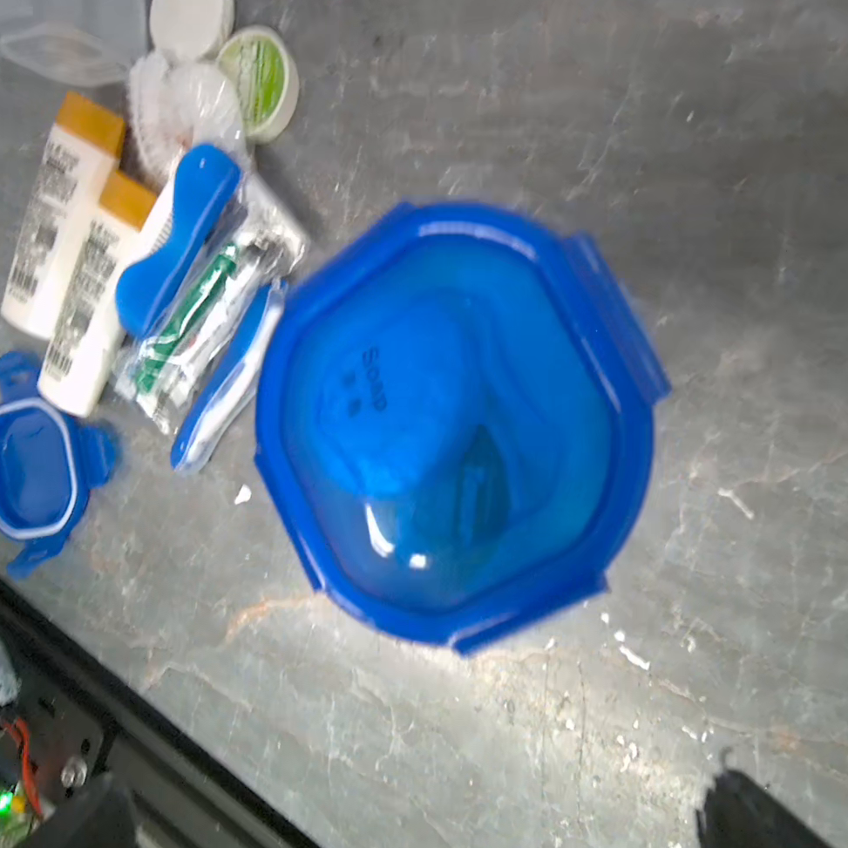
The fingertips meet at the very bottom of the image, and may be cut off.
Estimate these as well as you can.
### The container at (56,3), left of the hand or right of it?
left

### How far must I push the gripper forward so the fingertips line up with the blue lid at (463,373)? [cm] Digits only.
5.1

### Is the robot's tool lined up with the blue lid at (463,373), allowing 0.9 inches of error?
No

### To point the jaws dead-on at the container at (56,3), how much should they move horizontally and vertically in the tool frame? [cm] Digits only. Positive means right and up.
-16.9, 14.7

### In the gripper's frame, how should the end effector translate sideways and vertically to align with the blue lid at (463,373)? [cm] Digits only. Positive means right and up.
0.8, 5.2

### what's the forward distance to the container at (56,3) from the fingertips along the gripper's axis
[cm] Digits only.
26.3

